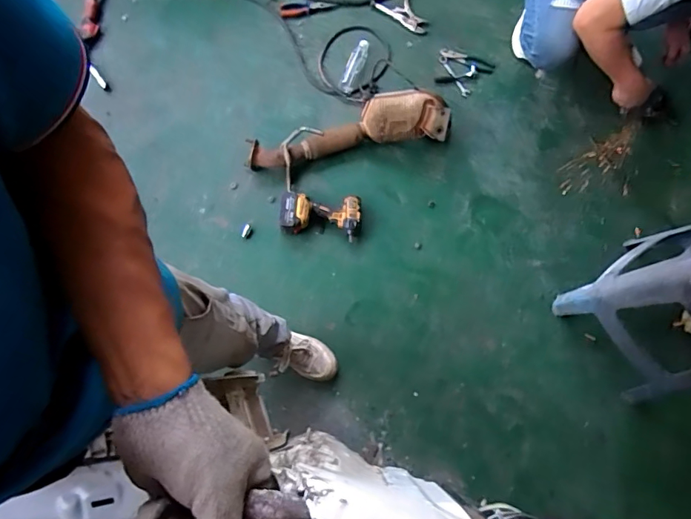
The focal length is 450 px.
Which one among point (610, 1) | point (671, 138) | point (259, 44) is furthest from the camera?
point (259, 44)

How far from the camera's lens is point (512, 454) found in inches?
48.98

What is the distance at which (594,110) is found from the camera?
5.078ft

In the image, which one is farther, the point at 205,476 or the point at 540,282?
the point at 540,282

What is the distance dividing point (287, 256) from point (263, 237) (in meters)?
0.100

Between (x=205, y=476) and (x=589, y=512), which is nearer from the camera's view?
(x=205, y=476)

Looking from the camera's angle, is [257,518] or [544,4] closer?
[257,518]

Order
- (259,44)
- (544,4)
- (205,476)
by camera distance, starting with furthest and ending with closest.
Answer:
(259,44)
(544,4)
(205,476)

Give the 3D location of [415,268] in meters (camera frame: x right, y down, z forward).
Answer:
(0.219, 0.027, 1.413)

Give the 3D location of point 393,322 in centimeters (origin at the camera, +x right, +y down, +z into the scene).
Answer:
(14.7, 19.3, 138.1)

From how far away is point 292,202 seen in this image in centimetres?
139.2

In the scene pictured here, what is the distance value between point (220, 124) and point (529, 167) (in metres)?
1.104

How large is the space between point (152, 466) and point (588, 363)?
1.378 m

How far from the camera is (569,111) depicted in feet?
5.185

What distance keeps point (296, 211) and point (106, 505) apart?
0.948 metres

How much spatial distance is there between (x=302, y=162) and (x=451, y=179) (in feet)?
1.654

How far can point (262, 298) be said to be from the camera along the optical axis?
140.9 cm

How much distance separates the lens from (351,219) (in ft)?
4.627

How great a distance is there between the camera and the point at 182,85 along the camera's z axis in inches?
71.68

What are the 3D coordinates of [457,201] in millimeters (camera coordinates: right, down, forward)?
(371, -192, 1497)

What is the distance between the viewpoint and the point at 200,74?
1.802 metres

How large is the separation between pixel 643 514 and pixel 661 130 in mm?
1188

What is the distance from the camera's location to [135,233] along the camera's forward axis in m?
0.331
